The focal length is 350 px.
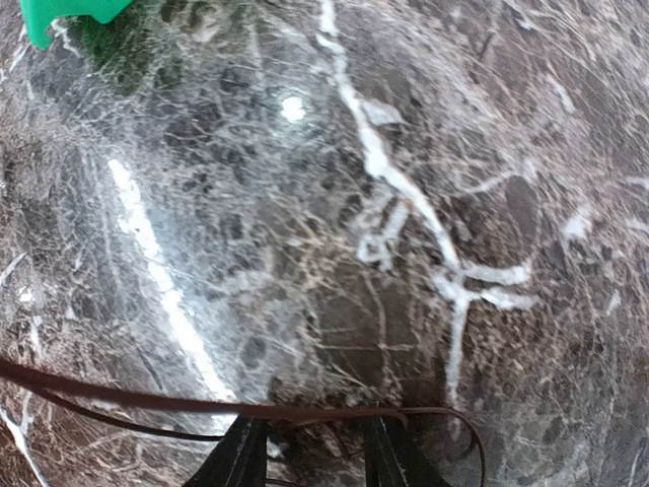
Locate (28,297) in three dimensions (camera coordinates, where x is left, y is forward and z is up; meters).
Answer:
(0.128, 0.118, -0.024)

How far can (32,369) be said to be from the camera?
0.12m

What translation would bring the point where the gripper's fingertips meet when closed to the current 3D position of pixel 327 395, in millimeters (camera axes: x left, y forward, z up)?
(-3, 5, 6)

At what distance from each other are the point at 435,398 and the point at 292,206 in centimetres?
7.3

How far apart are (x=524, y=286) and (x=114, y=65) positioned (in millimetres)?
178

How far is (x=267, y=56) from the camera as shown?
109mm

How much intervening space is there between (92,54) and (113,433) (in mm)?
166

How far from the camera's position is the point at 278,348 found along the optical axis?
10.2 centimetres

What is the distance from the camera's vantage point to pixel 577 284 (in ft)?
0.29

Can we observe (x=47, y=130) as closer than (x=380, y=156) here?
No

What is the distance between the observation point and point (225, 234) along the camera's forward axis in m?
0.11

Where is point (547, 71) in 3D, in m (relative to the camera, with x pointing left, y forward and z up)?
(-0.083, 0.095, 0.062)

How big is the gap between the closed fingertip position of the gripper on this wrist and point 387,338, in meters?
0.03

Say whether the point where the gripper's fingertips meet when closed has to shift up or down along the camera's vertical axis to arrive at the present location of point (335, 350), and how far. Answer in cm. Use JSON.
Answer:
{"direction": "up", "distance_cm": 2.1}

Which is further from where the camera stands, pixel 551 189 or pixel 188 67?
pixel 188 67

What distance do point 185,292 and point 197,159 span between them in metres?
0.04

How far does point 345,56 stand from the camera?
10.5cm

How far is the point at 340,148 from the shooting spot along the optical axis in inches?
4.07

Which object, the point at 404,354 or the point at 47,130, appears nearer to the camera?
the point at 404,354

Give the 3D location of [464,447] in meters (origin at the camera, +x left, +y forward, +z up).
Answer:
(-0.048, 0.091, -0.065)

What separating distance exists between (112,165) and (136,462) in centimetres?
11.6

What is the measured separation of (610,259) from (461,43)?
9.0 centimetres

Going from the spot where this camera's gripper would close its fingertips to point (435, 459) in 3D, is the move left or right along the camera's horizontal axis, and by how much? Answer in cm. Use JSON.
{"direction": "right", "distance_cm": 3.8}

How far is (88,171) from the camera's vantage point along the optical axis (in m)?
0.12

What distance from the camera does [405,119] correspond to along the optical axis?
0.10 m
